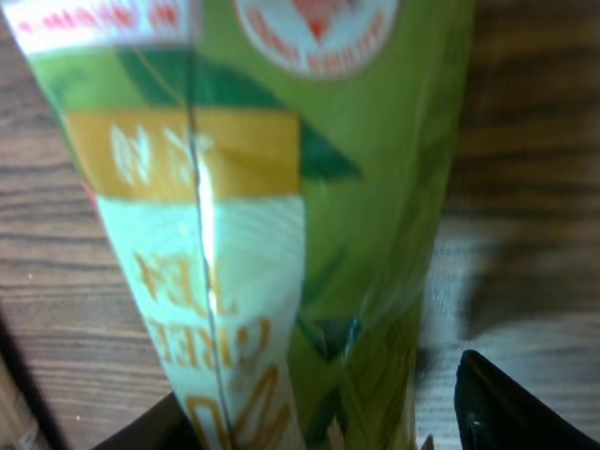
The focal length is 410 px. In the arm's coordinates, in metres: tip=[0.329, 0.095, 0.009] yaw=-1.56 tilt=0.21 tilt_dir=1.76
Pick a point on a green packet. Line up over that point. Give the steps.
Green packet: pixel (256, 113)
Going straight down, the gripper lands at: (361, 323)
Offset right in the image ≈ -0.007 m
Offset up in the image ≈ 0.063 m
Image right, in the arm's axes = (cos(yaw), sin(yaw)) = (cos(-1.56), sin(-1.56)) = (0.011, -1.000)
Image up, in the arm's axes = (-sin(yaw), cos(yaw)) = (1.000, 0.011)
Move = offset right × image right + offset up × image up = -0.007 × (0.011, -1.000) + 0.063 × (1.000, 0.011) = (0.063, 0.008) m
Target = tip + move = (0.329, 0.095) + (0.063, 0.008) = (0.392, 0.103) m
Length of the move = √(0.063² + 0.008²) = 0.064 m
Already lined up (within 0.02 m)? 0.064 ≥ 0.02, so no
